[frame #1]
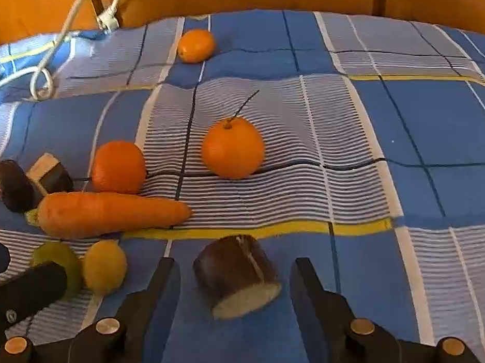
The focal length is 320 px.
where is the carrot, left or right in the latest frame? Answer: Left
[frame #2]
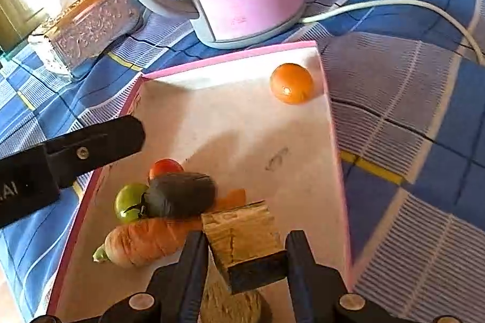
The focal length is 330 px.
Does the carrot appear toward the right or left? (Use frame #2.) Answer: Left
